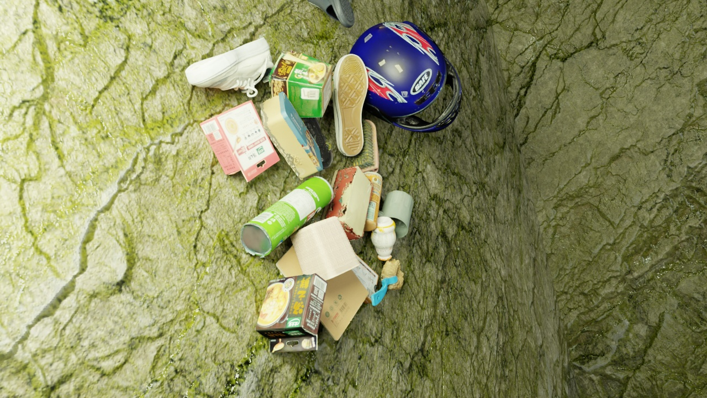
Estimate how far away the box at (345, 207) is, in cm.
117.7
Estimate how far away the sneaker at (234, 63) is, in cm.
93.5
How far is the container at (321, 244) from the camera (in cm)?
101.0
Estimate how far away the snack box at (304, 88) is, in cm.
104.2
